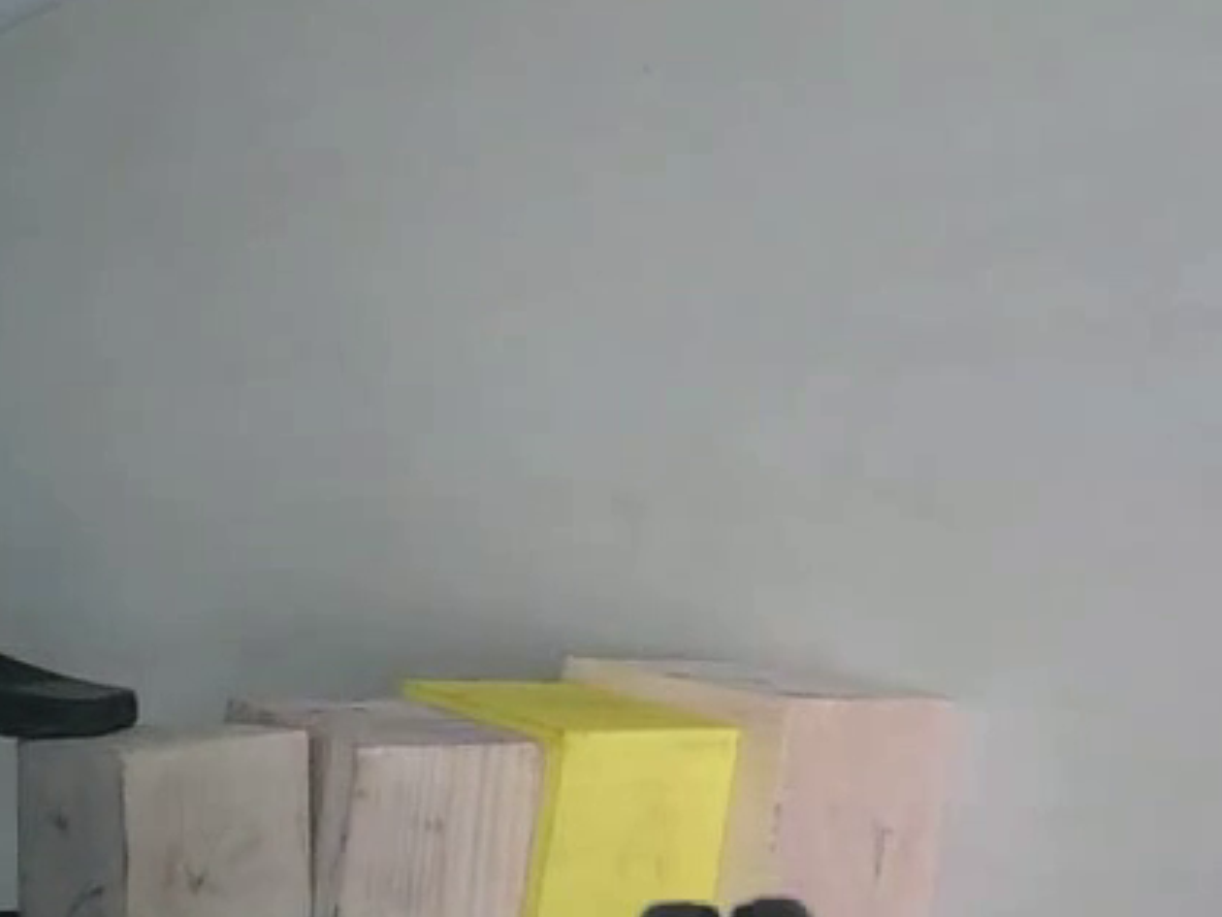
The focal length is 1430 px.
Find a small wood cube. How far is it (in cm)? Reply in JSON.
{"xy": [167, 842], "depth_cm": 27.3}
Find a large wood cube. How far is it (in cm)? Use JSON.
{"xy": [839, 796], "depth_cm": 38.7}
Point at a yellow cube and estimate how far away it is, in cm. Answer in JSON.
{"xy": [638, 775], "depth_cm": 34.8}
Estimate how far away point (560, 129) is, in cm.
54.4
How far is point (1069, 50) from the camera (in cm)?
41.0
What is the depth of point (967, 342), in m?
0.425
